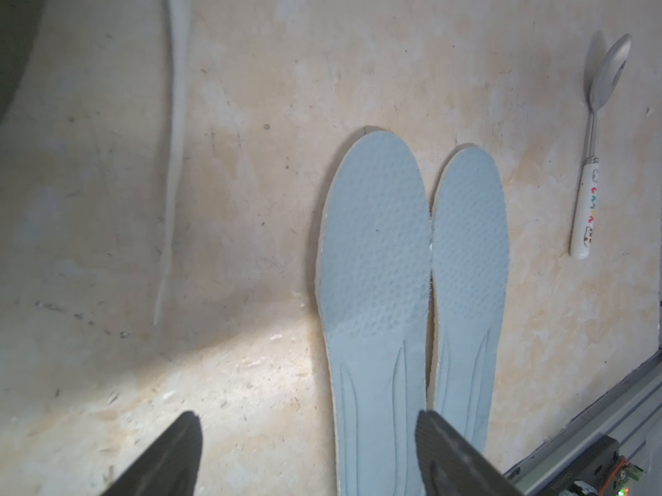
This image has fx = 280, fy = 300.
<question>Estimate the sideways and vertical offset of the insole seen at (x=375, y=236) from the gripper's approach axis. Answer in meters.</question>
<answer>To line the gripper up with the insole seen at (x=375, y=236) in its own frame, it should move 0.045 m to the right and 0.026 m up.</answer>
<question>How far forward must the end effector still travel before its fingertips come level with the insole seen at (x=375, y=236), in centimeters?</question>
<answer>Along where the gripper points, the separation between its tips and the insole seen at (x=375, y=236) is 9.2 cm.</answer>
